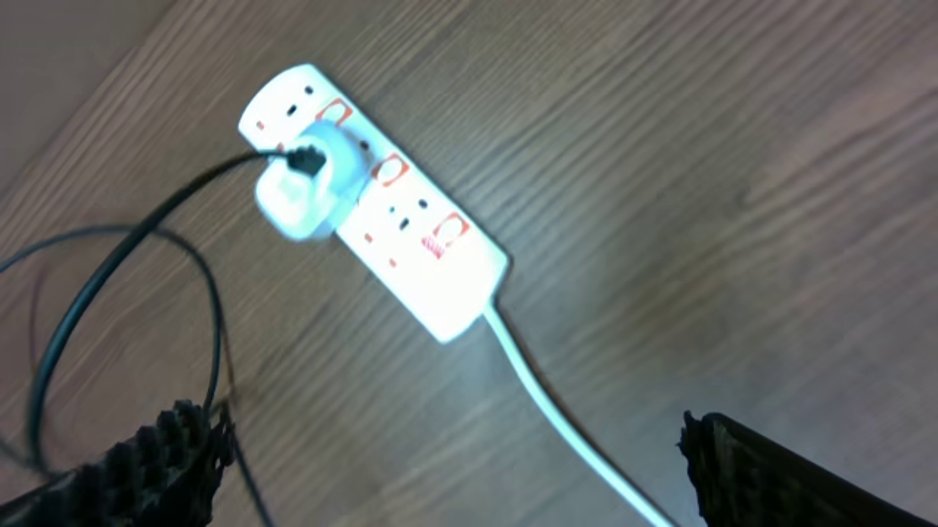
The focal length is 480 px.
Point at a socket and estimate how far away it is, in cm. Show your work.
Pixel: (408, 232)
Endpoints: (338, 235), (411, 161)
Size in pixels = √((411 − 338)² + (235 − 161)²) = 104 px
Real size ≈ 6.6 cm
Distance = focal length × real size / size in pixels = 480 × 6.6 / 104 = 30.5 cm
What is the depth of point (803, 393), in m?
0.273
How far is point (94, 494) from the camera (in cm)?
6.2
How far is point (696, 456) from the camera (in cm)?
9.4
